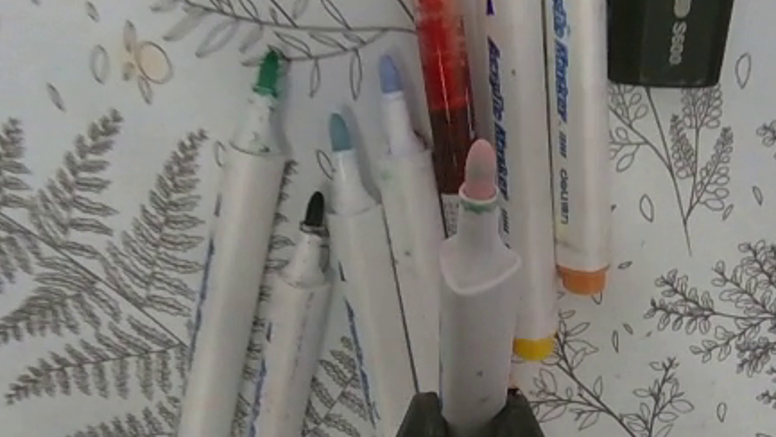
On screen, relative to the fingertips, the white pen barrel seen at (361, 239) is higher.
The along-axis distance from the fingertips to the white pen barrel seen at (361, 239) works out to 0.03 m.
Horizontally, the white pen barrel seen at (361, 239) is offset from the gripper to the left.
